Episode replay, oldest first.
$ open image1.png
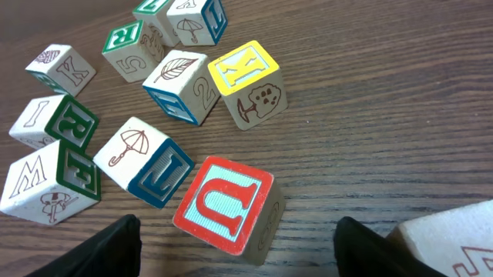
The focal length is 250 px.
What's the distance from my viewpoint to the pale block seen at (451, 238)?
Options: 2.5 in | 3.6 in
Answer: 2.5 in
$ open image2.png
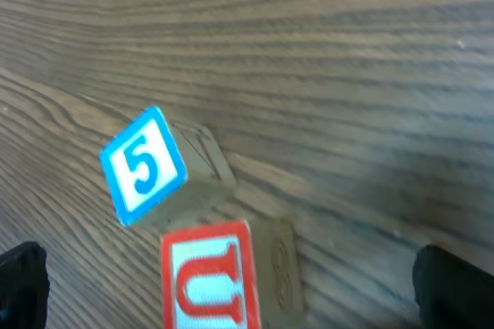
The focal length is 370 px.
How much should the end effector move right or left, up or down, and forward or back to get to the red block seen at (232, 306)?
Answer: 0.1 in to the left, 0.3 in down, 0.3 in back
